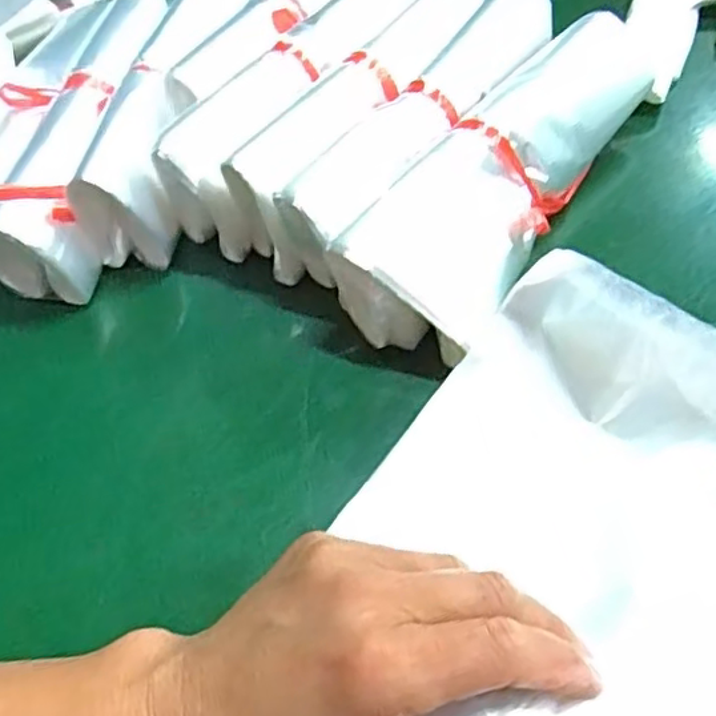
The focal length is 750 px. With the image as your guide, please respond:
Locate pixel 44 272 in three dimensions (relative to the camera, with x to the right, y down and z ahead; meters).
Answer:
(-0.159, -0.044, 0.372)

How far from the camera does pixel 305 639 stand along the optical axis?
22.0 cm

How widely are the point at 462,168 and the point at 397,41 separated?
4.54 inches

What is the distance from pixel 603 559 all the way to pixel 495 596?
0.227 ft

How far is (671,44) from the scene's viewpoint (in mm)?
451

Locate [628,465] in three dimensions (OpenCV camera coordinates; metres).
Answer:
(0.103, 0.040, 0.294)

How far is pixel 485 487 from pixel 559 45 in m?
0.235

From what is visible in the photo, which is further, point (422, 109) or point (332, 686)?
point (422, 109)

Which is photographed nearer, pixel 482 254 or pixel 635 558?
pixel 635 558

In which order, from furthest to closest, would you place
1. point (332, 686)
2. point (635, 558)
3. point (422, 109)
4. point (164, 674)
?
1. point (422, 109)
2. point (635, 558)
3. point (164, 674)
4. point (332, 686)

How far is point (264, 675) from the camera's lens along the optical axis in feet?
0.726

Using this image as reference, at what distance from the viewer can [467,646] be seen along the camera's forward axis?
21.6 cm

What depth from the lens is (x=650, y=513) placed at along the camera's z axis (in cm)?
28.5

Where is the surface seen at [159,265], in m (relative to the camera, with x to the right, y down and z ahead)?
(-0.108, -0.050, 0.402)

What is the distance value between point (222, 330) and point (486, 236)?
13.7 cm

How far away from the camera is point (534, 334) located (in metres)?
0.316

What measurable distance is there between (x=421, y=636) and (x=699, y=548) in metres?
0.120

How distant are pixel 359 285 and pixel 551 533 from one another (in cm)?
12.8

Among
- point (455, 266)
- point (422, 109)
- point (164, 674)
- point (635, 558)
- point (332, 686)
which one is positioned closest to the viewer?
point (332, 686)

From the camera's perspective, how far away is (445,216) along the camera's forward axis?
33.6 centimetres

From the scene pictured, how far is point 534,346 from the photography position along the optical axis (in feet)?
1.034

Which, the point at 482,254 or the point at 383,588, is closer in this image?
the point at 383,588

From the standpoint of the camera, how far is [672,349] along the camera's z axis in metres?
0.284
